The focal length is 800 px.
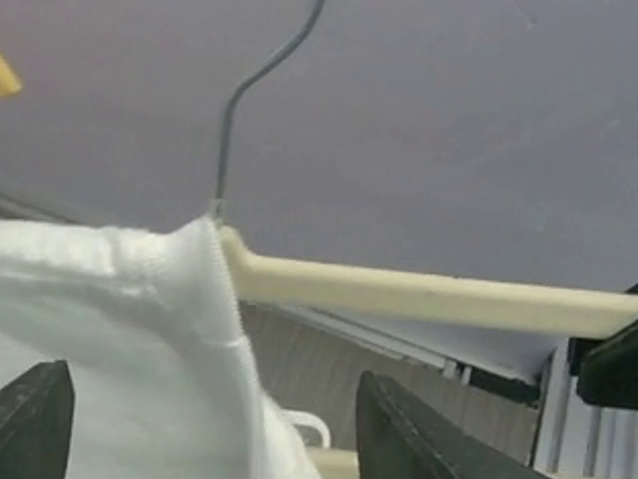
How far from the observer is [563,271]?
70.7cm

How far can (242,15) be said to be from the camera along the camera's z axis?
24.80 inches

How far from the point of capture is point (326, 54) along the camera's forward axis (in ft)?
2.07

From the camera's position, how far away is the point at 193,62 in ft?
2.21

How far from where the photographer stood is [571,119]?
0.61m

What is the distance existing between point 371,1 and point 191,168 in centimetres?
24.8

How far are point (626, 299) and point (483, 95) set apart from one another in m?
0.44

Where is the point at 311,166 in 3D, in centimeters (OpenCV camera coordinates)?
(-0.8, -6.3, 71.2)

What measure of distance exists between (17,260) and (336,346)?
0.57m

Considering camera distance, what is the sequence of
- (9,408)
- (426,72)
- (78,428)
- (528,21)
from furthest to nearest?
(426,72)
(528,21)
(78,428)
(9,408)

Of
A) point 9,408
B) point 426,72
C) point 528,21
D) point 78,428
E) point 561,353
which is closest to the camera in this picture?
point 9,408

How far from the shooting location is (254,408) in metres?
0.19

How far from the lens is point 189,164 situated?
754mm

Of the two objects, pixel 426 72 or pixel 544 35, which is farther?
pixel 426 72

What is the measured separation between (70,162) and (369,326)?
0.34 meters

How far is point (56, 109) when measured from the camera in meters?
0.76

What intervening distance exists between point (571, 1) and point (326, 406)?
36.7 centimetres

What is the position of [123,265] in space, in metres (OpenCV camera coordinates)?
(-0.045, 0.006, 0.181)

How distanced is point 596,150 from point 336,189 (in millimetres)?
214

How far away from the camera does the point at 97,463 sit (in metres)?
0.22

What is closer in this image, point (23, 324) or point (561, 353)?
point (23, 324)

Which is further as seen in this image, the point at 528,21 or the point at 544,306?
the point at 528,21

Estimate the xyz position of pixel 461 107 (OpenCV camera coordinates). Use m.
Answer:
(0.105, -0.099, 0.629)
